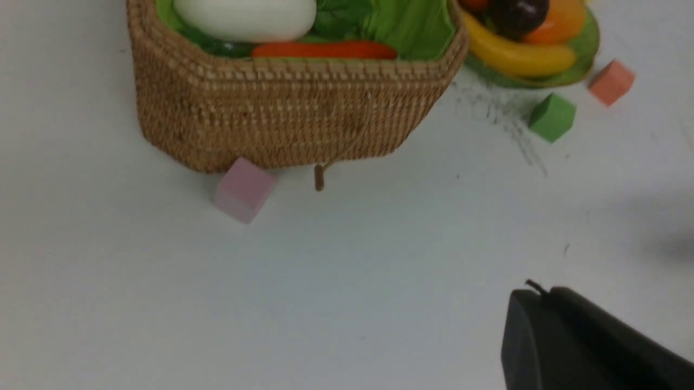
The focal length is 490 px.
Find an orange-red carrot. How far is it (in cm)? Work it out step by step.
Position in the image: (348, 49)
Endpoints: (255, 47), (394, 50)
Apparent size = √((394 − 255)² + (50 − 47)²) = 139 px
Physical size ≈ 13.4 cm
Distance from the camera = focal length × physical size ÷ apparent size = 490 × 13.4 ÷ 139 = 47.2 cm
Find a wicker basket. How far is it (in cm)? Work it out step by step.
Position in the image: (285, 112)
Endpoints: (136, 86), (447, 86)
Apparent size = 447 − 136 = 311 px
Physical size ≈ 24.2 cm
Distance from the camera = focal length × physical size ÷ apparent size = 490 × 24.2 ÷ 311 = 38.1 cm
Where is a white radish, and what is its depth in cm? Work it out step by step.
Position in the image: (237, 20)
Endpoints: (186, 21), (313, 21)
Apparent size = 313 − 186 = 127 px
Physical size ≈ 11.8 cm
Distance from the camera = focal length × physical size ÷ apparent size = 490 × 11.8 ÷ 127 = 45.5 cm
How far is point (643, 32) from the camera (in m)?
0.853
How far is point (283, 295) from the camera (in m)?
0.399
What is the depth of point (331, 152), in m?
0.445
